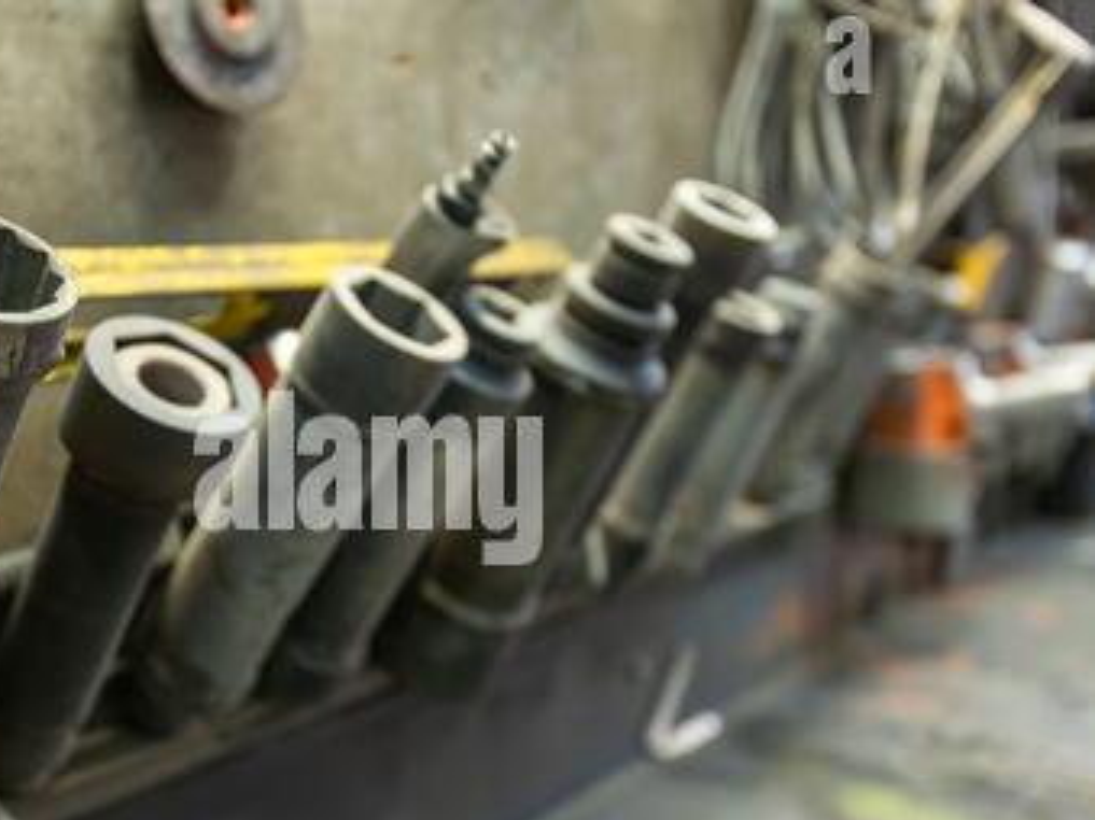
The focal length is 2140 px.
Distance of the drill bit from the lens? about 72.8 cm
